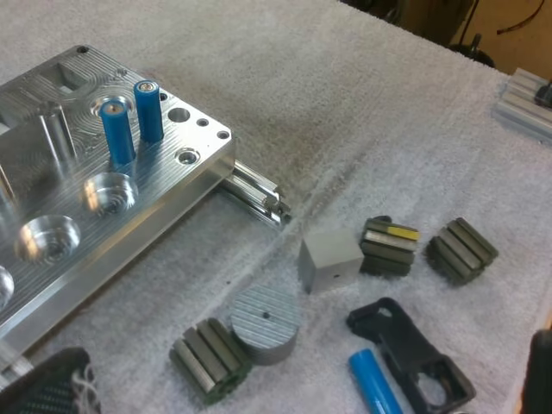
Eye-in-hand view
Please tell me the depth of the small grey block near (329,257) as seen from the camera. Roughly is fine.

roughly 38 centimeters

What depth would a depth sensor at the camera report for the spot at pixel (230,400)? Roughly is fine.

roughly 34 centimeters

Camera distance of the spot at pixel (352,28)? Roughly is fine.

roughly 63 centimeters

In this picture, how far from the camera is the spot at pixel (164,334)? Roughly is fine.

roughly 37 centimeters

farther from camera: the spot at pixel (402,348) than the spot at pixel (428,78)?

no

